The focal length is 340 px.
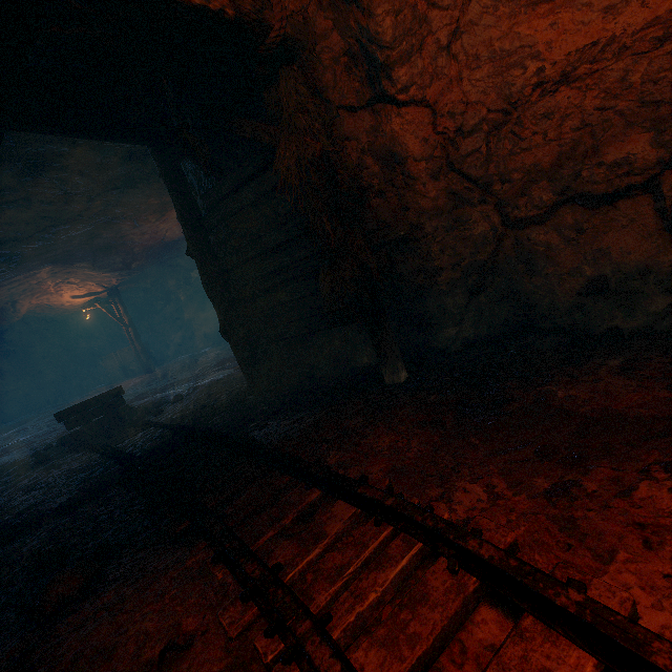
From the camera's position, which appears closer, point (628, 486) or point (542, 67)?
point (628, 486)

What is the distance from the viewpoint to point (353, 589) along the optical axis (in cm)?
155

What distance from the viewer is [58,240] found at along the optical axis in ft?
29.9

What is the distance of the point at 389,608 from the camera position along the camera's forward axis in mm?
1550

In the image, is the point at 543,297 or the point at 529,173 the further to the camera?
the point at 543,297

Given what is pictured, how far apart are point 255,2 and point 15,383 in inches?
1000

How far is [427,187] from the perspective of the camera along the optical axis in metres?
3.65

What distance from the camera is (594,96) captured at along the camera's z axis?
279 centimetres

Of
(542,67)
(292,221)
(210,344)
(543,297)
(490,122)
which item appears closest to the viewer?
(542,67)

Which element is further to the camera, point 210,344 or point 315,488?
point 210,344

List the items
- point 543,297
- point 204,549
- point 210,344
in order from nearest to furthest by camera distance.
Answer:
point 204,549 < point 543,297 < point 210,344

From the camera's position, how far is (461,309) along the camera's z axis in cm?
427

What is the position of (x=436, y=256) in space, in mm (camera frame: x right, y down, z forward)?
(1204, -952, 4035)

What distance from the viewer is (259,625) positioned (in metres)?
1.60

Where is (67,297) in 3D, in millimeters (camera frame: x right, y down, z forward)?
(-12644, -1806, 15836)

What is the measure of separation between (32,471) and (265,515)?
615cm

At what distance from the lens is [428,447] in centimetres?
262

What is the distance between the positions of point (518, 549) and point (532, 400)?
1.58 metres

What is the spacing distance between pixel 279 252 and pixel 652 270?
13.5 ft

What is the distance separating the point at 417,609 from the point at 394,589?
8.3 inches

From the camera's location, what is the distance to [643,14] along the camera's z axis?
246 cm

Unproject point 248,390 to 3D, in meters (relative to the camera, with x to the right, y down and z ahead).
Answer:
(-1.59, 0.98, 6.09)

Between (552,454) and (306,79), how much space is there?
4088 millimetres
